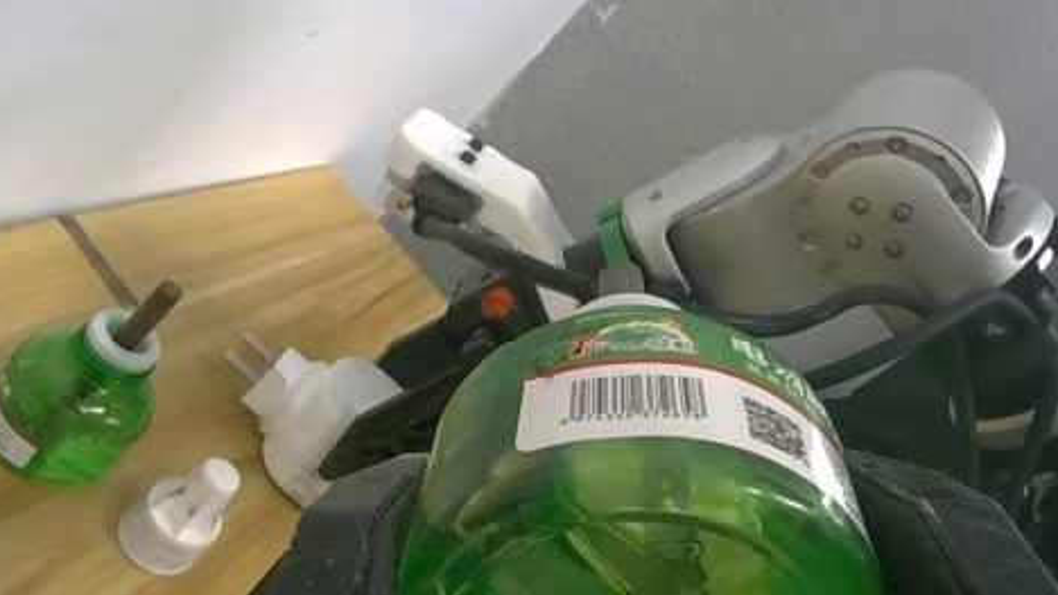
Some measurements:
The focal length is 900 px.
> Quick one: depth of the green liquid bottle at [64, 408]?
About 0.272m.
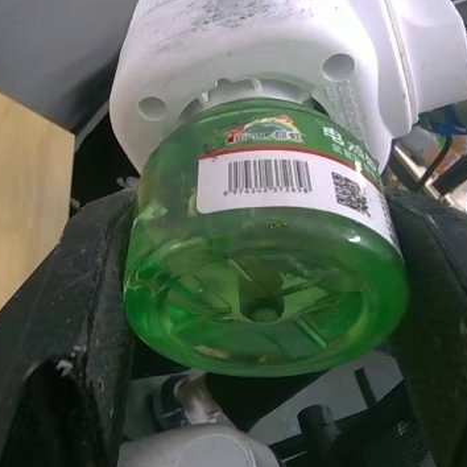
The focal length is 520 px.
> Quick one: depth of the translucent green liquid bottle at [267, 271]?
About 0.072m.
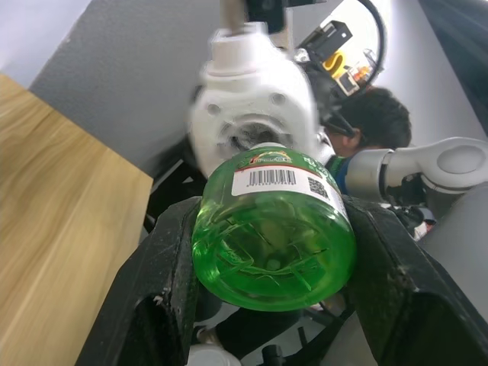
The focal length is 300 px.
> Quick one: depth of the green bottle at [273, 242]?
About 0.076m.
